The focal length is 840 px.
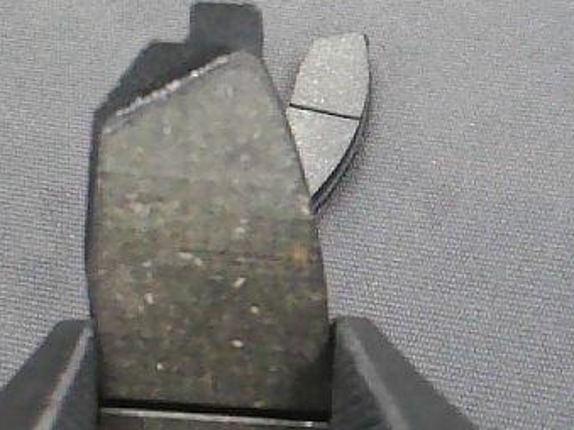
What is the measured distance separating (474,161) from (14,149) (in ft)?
0.677

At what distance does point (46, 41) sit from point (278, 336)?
33.1 centimetres

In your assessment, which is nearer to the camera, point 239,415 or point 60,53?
point 239,415

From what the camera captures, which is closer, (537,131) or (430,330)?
(430,330)

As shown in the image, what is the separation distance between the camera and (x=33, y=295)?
13.48 inches

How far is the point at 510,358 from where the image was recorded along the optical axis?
1.073 ft

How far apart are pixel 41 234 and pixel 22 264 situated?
1.6cm

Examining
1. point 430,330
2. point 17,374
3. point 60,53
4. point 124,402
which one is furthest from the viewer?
point 60,53

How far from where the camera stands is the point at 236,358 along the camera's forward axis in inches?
4.68

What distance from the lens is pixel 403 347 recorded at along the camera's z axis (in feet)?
1.081

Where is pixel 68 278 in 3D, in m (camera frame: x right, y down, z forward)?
(-0.091, 0.027, 0.346)

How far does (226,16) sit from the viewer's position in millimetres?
124

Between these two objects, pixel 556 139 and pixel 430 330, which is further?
pixel 556 139

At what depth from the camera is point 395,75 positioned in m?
0.395

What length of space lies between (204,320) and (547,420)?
23.1cm

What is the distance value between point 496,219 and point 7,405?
0.290 metres

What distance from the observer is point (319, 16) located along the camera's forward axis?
0.415 m

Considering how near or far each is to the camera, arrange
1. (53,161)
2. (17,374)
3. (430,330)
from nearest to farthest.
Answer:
(17,374), (430,330), (53,161)

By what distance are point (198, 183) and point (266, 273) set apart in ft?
0.052

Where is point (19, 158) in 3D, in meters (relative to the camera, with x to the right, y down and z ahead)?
(-0.122, -0.026, 0.376)

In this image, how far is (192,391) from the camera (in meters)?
0.118

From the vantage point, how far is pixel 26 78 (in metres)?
0.399

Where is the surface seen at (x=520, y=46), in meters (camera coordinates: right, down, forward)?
(0.108, -0.079, 0.401)
